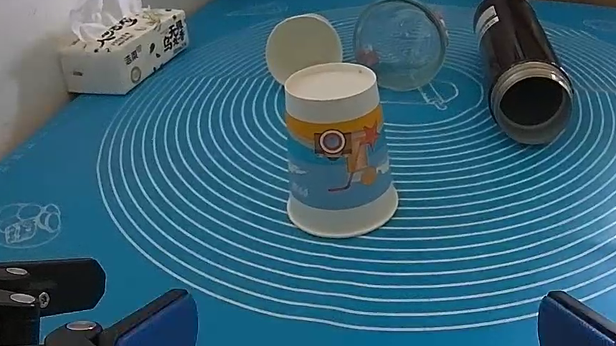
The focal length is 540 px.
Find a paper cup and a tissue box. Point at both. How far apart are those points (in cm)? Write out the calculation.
Paper cup: at (343, 194), depth ≈ 30.0 cm
Tissue box: at (132, 49), depth ≈ 49.2 cm
Difference across the image ≈ 26.8 cm
Depth difference = 49.2 − 30.0 = 19.2 cm
Total distance = √(difference across the image² + depth difference²) = √(26.8² + 19.2²) = 33.0 cm
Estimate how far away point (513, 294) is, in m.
0.27
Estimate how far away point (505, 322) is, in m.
0.26
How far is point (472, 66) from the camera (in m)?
0.52
